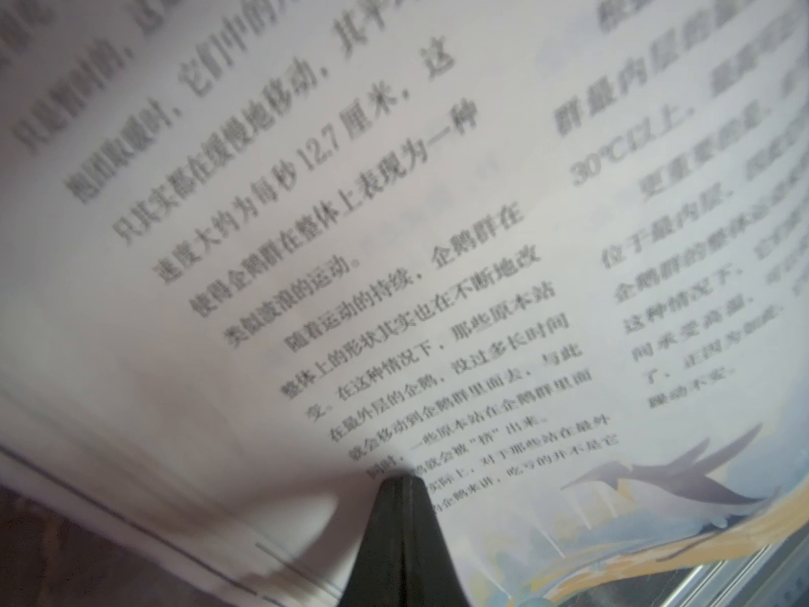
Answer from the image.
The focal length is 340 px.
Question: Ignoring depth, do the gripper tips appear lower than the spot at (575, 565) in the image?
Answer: no

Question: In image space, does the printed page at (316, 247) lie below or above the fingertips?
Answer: above

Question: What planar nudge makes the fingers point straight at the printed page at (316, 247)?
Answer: 15 mm to the left and 69 mm up

